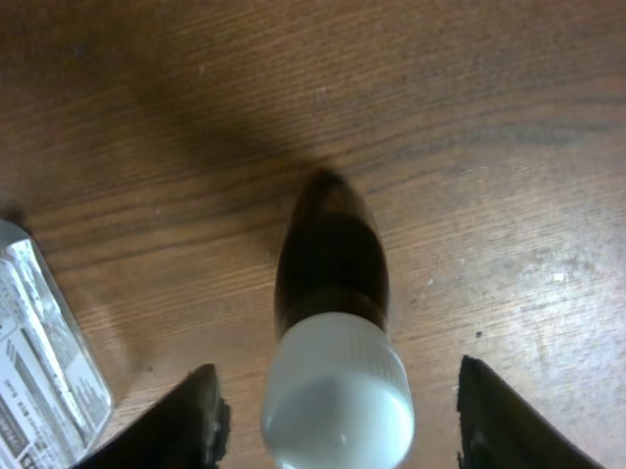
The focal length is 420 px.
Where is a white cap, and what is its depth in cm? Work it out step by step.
Pixel: (335, 405)
Endpoints: (266, 390), (408, 390)
Size in pixels = 408 − 266 = 142 px
Physical size ≈ 2.6 cm
Depth = focal length × physical size / size in pixels = 420 × 2.6 / 142 = 7.7 cm
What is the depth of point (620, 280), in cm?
19.1
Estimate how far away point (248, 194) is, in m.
0.178
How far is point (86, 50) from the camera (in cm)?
16.0
